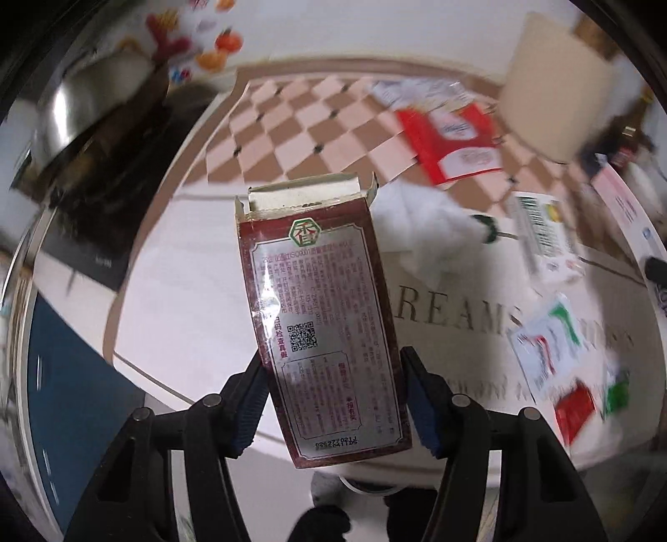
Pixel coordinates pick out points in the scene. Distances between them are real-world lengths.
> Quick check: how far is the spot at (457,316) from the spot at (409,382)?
14.0 cm.
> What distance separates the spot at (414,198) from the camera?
25.4 cm.
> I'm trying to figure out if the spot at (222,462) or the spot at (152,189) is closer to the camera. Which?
The spot at (222,462).
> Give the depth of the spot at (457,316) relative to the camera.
20.9 cm.
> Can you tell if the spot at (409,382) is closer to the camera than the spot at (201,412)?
No.
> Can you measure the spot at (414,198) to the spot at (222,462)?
27.1 cm.
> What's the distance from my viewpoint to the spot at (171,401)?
20.8 cm.
